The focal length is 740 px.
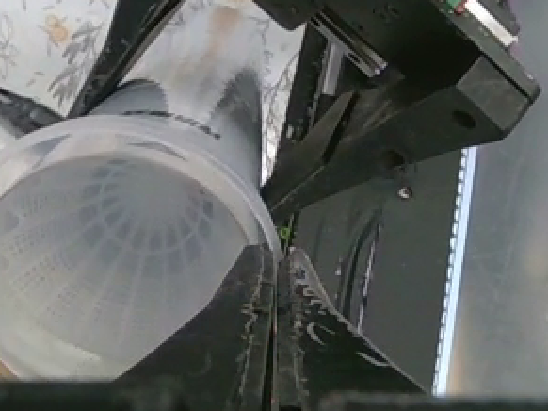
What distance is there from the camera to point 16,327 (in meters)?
0.171

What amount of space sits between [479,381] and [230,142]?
15.45 inches

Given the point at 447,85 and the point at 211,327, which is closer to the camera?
the point at 211,327

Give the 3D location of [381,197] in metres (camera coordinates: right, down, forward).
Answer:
(0.080, -0.007, 0.544)

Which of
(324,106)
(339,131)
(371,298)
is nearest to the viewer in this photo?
(339,131)

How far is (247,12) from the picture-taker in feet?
1.855

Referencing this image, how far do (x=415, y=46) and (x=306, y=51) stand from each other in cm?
37.2

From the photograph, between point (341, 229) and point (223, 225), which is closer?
point (223, 225)

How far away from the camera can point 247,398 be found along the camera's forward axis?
0.078 m

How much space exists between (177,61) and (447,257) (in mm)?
332

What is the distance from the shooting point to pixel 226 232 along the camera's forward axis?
17.9cm

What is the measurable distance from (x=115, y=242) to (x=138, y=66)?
98 millimetres

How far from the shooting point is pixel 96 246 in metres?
0.186

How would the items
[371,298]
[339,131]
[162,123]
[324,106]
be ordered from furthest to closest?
[324,106] > [371,298] > [339,131] > [162,123]

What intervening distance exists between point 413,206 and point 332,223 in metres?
0.064

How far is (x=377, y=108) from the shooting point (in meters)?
0.223

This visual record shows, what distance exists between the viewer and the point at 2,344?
0.550 ft

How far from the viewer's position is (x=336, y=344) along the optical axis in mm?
95

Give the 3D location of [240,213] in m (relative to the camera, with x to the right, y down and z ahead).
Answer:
(-0.007, 0.002, 0.160)

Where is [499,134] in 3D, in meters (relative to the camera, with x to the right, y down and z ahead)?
(0.058, -0.018, 0.187)

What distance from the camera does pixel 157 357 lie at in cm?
9.1

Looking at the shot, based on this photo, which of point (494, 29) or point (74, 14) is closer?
point (494, 29)

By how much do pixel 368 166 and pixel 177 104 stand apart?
6.1cm
